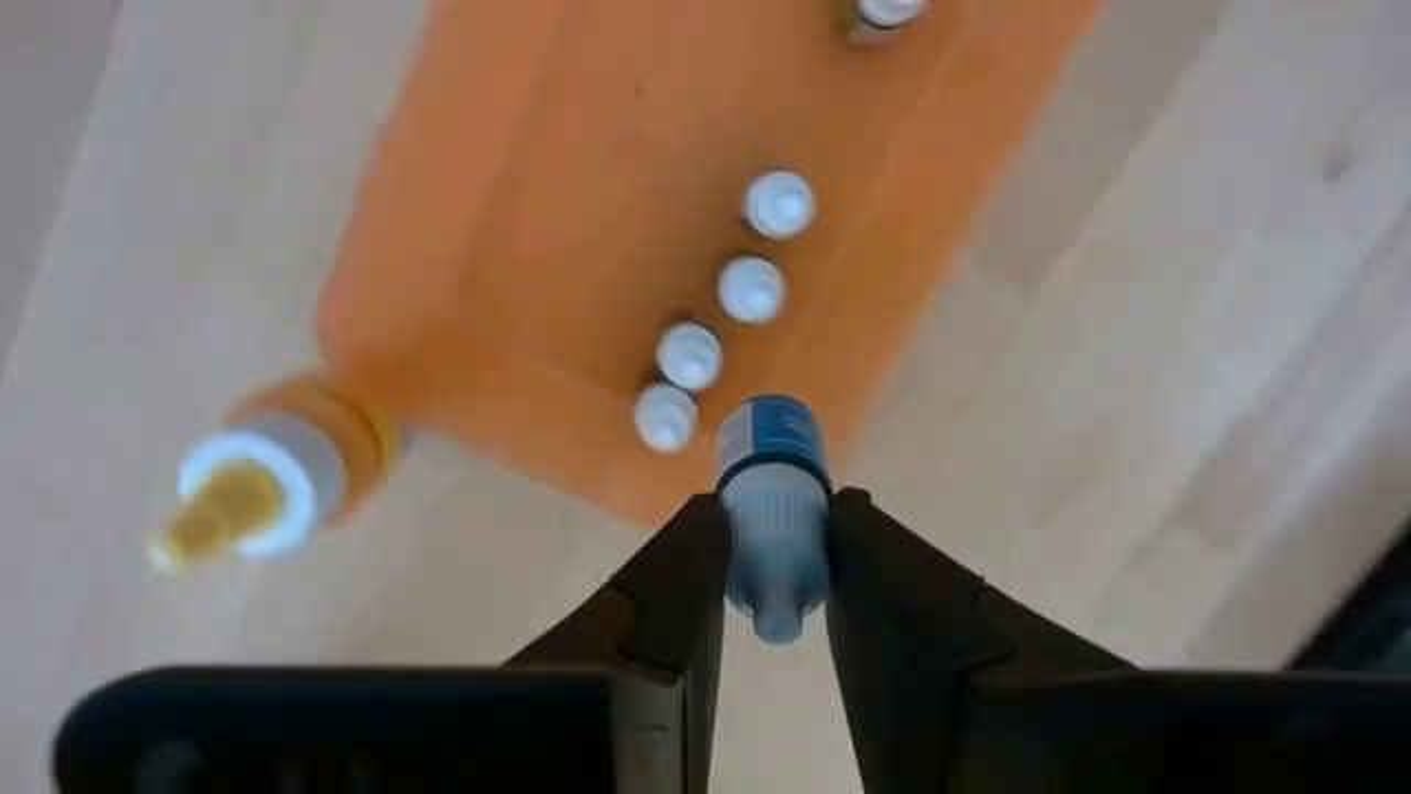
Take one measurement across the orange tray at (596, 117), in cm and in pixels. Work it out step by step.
Real span ≈ 17.4 cm
Edge pixels: (415, 67), (934, 289)
Apparent span = √((934 - 415)² + (289 - 67)²) = 564 px
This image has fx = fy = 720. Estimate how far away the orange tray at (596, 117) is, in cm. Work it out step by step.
Distance from the camera = focal length · real span / apparent span = 720 · 17.4 / 564 = 22.2 cm
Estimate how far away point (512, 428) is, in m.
0.242
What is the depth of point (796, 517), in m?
0.097
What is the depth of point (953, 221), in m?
0.229
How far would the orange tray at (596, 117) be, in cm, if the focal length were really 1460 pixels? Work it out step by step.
Distance from the camera = focal length · real span / apparent span = 1460 · 17.4 / 564 = 45.0 cm
